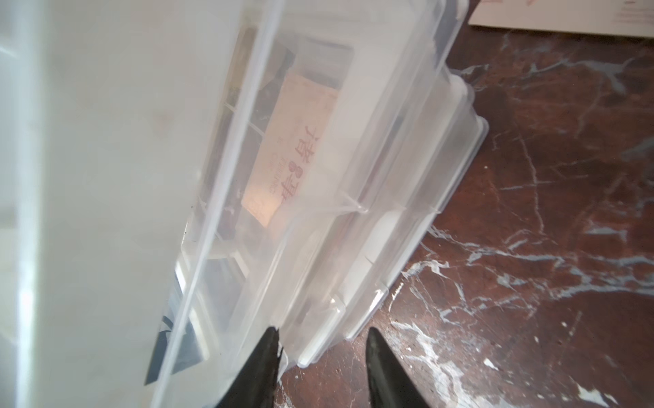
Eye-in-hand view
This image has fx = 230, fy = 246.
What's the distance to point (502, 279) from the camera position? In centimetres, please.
17.1 centimetres.
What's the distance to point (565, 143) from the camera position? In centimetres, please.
15.3 centimetres.
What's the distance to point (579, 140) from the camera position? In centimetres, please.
14.9 centimetres.
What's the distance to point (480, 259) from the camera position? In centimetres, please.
18.1 centimetres.
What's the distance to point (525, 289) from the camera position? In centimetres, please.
16.3 centimetres.
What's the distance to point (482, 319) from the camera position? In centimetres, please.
17.8 centimetres.
